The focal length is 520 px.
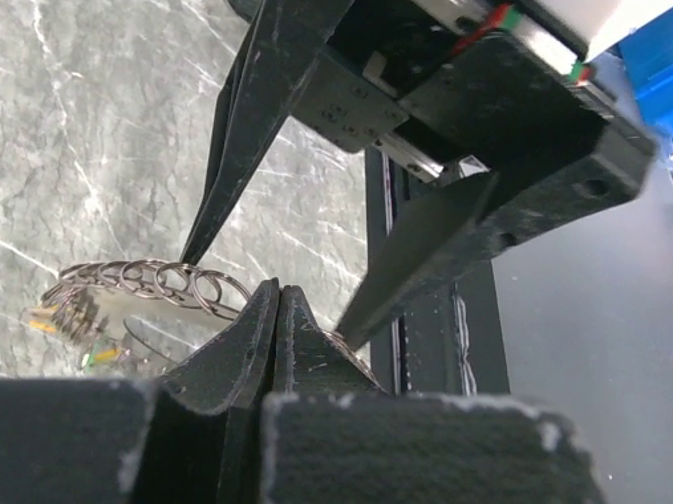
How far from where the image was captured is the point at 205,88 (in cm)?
47.3

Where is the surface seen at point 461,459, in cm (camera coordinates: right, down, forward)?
(0.7, 1.2, 3.2)

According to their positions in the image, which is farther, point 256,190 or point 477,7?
point 256,190

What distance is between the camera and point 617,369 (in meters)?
0.604

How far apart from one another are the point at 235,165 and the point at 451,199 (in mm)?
79

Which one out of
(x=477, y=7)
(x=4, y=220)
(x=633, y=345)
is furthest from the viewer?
(x=633, y=345)

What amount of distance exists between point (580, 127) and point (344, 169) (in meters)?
0.380

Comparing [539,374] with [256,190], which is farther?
[539,374]

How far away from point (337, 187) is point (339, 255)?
70 mm

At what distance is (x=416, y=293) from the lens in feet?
0.600

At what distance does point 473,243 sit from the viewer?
0.559ft

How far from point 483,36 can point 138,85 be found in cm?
38.5

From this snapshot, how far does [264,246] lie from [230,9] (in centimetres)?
25.8

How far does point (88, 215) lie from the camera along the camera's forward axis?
15.19 inches

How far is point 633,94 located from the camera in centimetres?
84.0

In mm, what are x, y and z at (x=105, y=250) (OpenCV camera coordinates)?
(-176, -1, 384)

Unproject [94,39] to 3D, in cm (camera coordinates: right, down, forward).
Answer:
(-21.3, -18.8, 43.7)

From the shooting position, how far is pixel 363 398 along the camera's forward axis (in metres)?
0.034

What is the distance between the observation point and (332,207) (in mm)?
496

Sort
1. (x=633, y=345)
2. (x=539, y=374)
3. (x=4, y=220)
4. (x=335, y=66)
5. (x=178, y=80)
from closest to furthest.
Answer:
(x=335, y=66), (x=4, y=220), (x=178, y=80), (x=539, y=374), (x=633, y=345)

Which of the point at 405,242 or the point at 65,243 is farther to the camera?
the point at 65,243

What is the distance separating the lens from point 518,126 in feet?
0.515

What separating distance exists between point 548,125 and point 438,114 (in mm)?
34
